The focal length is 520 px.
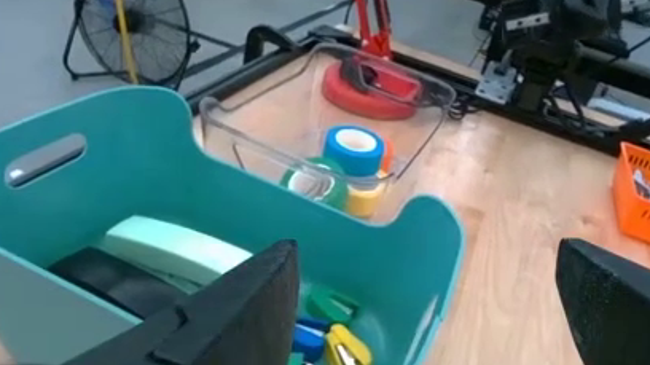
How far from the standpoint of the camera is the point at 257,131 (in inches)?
23.87

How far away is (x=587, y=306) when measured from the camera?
0.089 metres

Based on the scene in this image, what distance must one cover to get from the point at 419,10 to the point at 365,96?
3.162 meters

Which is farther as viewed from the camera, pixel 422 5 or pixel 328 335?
pixel 422 5

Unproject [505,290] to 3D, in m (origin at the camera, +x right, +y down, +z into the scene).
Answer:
(0.163, 0.097, 0.451)

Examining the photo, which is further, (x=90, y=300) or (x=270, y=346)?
(x=90, y=300)

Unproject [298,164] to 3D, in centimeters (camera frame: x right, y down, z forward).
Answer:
(-1.8, -1.3, 37.8)

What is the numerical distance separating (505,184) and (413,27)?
2.852 metres

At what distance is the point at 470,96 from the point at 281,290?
0.730 m

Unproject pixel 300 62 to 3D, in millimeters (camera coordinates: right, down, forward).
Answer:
(-36, -182, 791)

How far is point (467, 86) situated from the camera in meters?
0.804

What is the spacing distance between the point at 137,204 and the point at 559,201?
46.0cm

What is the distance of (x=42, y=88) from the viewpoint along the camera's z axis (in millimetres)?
2297

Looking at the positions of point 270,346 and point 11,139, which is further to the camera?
point 11,139

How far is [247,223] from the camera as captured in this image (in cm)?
41.4

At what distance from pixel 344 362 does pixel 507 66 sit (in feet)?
2.279

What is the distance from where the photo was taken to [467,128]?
71.5cm

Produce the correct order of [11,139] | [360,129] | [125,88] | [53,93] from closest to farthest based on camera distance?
[11,139] → [125,88] → [360,129] → [53,93]

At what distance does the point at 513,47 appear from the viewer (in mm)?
594

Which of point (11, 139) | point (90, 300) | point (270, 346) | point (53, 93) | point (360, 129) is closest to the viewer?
point (270, 346)

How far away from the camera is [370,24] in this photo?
27.63 inches

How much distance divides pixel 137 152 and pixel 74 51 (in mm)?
2445

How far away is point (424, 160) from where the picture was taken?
62.1cm
